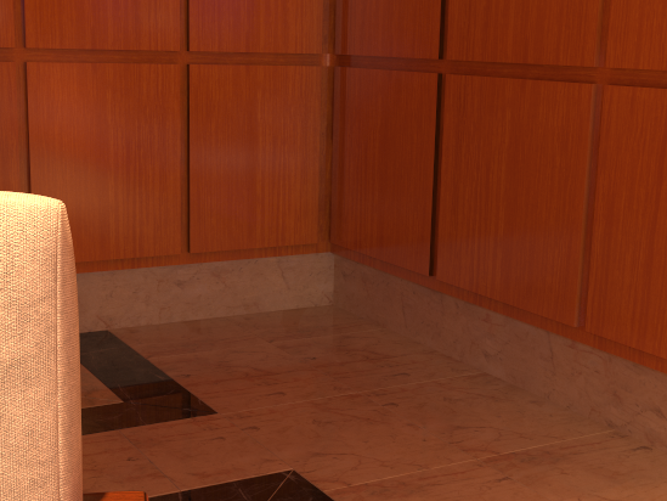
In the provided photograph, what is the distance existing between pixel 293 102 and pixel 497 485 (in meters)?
2.12

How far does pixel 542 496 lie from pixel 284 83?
2241 mm

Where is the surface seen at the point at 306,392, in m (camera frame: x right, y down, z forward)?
(-0.09, 0.47, 3.59)

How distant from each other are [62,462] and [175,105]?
308 centimetres

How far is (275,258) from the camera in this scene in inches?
182

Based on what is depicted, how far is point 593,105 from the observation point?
324 cm

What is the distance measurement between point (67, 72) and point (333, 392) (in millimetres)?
1547

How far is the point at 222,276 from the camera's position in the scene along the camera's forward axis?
14.8 feet

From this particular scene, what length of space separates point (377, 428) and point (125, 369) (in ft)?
3.35

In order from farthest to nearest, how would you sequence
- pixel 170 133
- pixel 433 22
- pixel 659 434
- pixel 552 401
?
pixel 170 133, pixel 433 22, pixel 552 401, pixel 659 434

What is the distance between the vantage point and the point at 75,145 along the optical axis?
4056mm

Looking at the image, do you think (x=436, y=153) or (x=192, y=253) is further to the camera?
(x=192, y=253)

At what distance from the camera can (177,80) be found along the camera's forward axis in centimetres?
421

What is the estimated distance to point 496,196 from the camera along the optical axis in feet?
12.0

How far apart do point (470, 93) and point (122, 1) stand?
1.36m

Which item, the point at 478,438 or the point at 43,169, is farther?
the point at 43,169

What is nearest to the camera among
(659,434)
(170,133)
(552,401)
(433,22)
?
(659,434)

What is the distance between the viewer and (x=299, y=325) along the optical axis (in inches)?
174

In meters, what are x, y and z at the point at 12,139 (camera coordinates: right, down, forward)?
(-1.17, -0.40, 3.94)

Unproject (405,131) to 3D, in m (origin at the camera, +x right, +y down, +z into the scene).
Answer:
(0.27, -0.45, 4.11)

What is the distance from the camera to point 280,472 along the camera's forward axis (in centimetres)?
291

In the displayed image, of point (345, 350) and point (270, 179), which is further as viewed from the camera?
point (270, 179)

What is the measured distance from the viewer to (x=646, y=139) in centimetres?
305
